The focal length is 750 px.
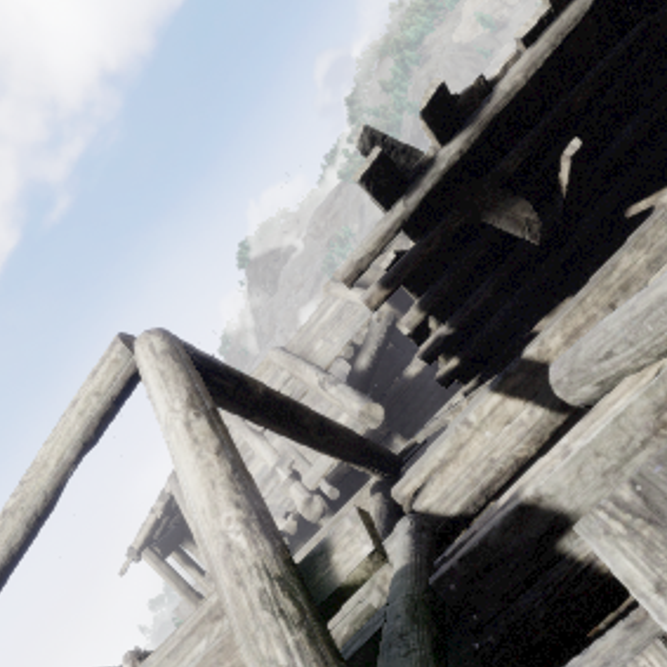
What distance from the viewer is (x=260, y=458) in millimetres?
17951

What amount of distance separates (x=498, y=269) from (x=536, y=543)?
16.9 feet

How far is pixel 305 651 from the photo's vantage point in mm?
3437

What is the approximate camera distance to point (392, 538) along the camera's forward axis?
7.14 metres

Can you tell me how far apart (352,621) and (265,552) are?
3.22 metres

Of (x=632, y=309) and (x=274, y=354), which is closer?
(x=632, y=309)

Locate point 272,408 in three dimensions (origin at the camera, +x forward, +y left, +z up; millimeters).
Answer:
(8410, 737, -859)

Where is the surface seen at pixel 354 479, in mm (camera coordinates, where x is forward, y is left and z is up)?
(16190, -336, -3138)

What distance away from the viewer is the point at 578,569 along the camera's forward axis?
4.87 m

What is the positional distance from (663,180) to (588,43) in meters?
3.06

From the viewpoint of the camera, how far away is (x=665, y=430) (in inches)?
192

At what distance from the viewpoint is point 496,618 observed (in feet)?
16.3

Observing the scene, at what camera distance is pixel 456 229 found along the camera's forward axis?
850 centimetres

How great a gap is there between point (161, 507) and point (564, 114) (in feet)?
52.4

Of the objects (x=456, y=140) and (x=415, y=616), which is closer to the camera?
(x=415, y=616)

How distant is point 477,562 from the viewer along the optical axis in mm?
4987

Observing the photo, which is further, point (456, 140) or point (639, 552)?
point (456, 140)

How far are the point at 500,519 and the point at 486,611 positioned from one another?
598 mm

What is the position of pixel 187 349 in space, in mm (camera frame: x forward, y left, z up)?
(7224, 1462, -171)

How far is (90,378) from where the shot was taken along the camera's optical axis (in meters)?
7.01

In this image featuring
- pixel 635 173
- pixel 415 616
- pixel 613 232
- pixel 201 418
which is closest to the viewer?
pixel 415 616

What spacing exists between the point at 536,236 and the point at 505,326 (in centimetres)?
170

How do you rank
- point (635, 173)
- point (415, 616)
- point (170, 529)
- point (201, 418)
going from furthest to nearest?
1. point (170, 529)
2. point (635, 173)
3. point (201, 418)
4. point (415, 616)
